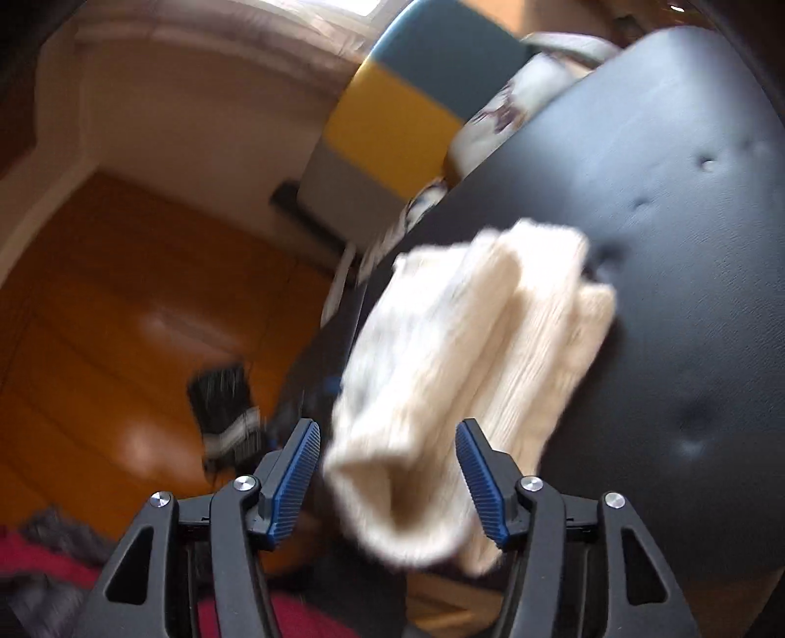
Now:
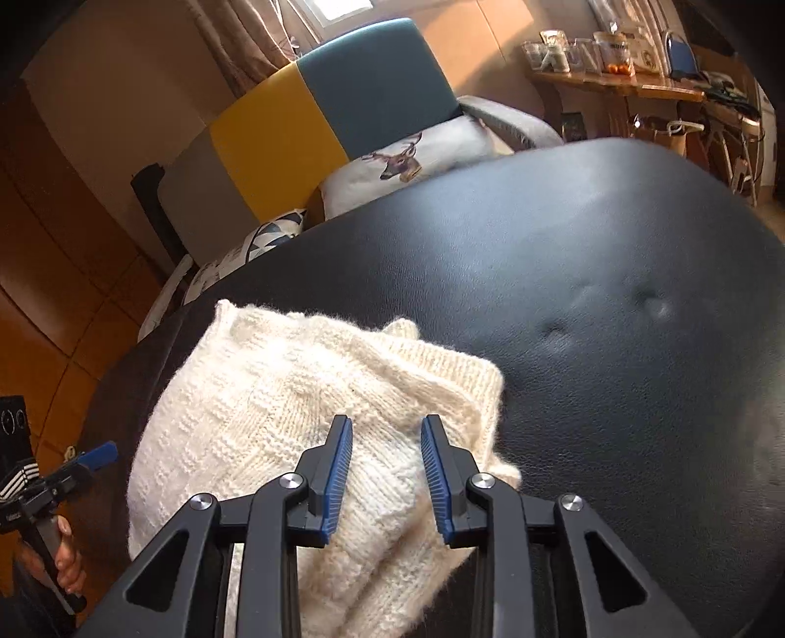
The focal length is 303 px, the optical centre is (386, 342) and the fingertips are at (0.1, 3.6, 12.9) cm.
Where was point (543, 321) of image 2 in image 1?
[629, 195]
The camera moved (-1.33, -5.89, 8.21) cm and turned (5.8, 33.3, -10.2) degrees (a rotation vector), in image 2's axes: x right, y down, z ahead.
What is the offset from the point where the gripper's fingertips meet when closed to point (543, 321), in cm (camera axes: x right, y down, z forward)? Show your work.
Match in image 1: (629, 195)
Lens distortion: too large to triangulate
Depth ≈ 18.5 cm
Right of the camera ≈ 10.6 cm
Down from the camera ≈ -1.4 cm
From the fingertips = (right, down, depth) - fingertips = (10.6, -1.4, 18.5) - (0.1, 3.6, 12.9) = (10.5, -5.0, 5.6) cm
Between the fingers? no
